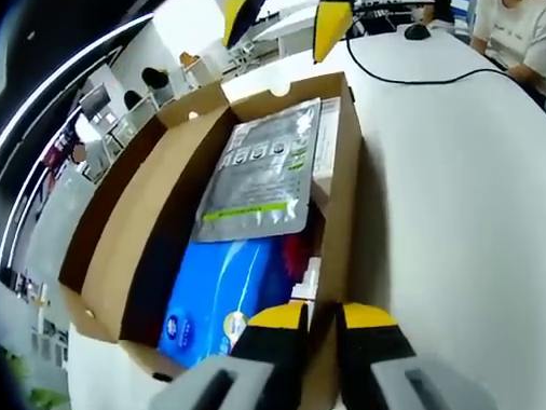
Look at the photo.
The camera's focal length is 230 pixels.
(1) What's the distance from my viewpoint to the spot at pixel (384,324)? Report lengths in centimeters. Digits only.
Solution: 7.8
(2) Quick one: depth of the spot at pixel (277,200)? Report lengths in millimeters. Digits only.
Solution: 173
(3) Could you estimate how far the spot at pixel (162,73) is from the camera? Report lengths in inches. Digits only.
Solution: 103.1
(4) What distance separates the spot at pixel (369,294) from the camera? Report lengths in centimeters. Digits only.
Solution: 15.9
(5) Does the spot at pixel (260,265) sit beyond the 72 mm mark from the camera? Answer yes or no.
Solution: yes
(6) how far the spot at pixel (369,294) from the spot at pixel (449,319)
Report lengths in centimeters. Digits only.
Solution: 7.0
